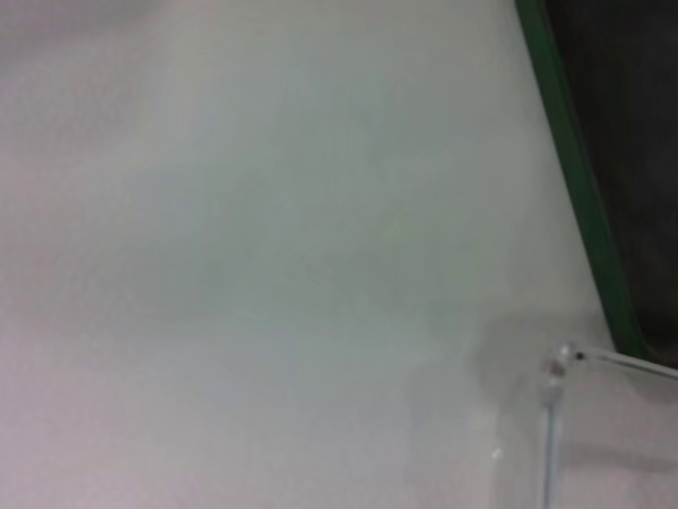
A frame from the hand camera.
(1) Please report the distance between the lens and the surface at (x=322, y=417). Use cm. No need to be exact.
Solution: 22 cm
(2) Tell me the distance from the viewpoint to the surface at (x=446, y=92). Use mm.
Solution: 259 mm
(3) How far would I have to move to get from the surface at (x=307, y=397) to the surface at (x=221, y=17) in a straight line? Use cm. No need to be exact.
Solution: 15 cm
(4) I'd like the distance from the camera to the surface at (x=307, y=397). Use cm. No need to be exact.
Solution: 23 cm
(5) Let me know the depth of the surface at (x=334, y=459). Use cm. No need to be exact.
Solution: 22 cm
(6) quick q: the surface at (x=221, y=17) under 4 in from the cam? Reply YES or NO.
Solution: NO
